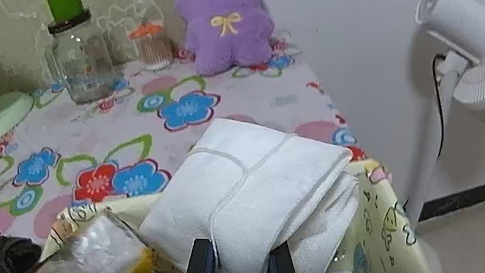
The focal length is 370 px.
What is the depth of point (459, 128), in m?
0.89
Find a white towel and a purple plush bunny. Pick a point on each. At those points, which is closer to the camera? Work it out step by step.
White towel: pixel (252, 187), depth ~ 12.3 cm
Purple plush bunny: pixel (229, 29), depth ~ 51.0 cm
Compare the depths: 12.3 < 51.0
Closer to the camera: white towel
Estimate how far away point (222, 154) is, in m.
0.14
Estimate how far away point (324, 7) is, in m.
0.64
